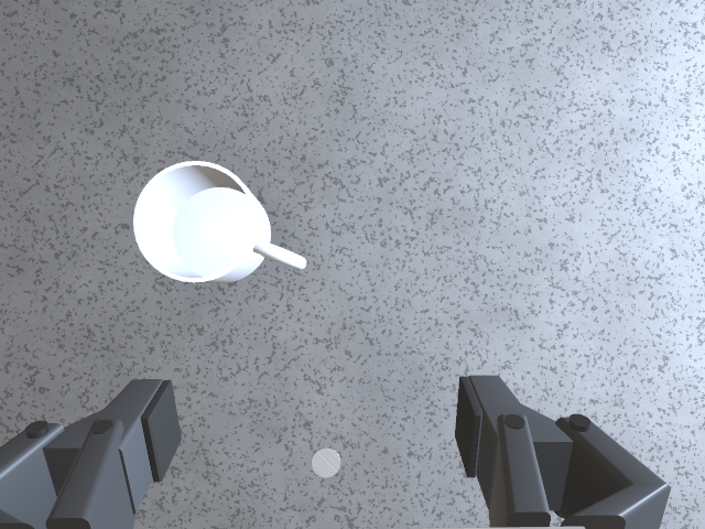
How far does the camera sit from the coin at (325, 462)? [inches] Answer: 15.4
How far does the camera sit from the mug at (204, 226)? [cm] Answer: 39.5
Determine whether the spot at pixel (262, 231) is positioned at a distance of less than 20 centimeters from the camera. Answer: no
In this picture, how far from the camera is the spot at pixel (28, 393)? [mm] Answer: 386
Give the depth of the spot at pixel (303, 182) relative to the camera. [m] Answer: 0.404
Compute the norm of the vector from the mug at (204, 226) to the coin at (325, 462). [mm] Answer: 217
